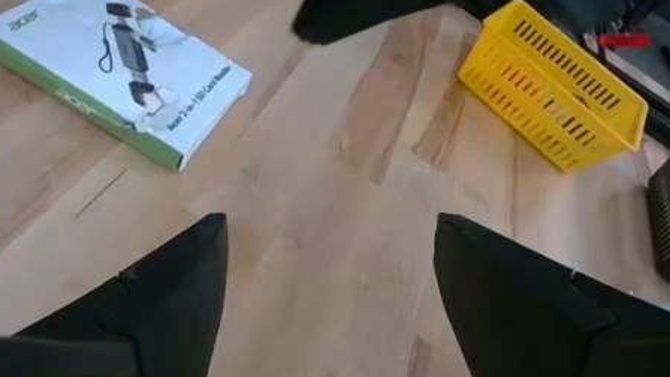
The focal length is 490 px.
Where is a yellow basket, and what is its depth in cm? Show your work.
Position in the image: (548, 89)
Endpoints: (483, 33), (621, 151)
Apparent size = sqrt((621 - 483)**2 + (151 - 33)**2) = 182 px
Real size ~ 13.8 cm
Depth = focal length * real size / apparent size = 490 * 13.8 / 182 = 37.2 cm
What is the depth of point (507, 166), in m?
0.38
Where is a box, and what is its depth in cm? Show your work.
Position in the image: (83, 39)
Endpoints: (25, 3), (214, 124)
Apparent size = sqrt((214 - 25)**2 + (124 - 3)**2) = 224 px
Real size ~ 11.3 cm
Depth = focal length * real size / apparent size = 490 * 11.3 / 224 = 24.7 cm
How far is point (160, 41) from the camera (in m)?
0.27
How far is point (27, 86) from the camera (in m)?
0.23
